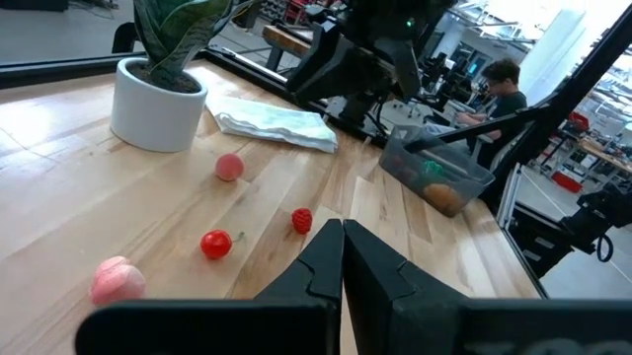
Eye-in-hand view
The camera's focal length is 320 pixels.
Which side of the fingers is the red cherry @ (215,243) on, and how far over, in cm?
9.6 centimeters left.

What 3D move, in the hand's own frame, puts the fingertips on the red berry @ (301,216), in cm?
2.9 centimeters left, 10.3 centimeters down and 22.3 centimeters forward.

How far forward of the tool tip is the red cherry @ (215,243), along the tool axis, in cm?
13.7 centimeters.

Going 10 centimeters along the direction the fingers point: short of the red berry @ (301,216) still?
Yes.

